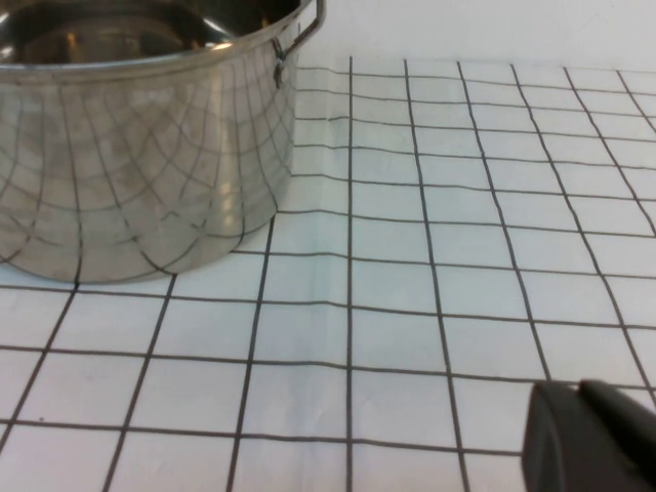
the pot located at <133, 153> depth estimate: 11 inches
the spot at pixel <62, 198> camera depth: 11 inches
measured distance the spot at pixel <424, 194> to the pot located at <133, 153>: 8 inches
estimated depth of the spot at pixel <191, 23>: 17 inches
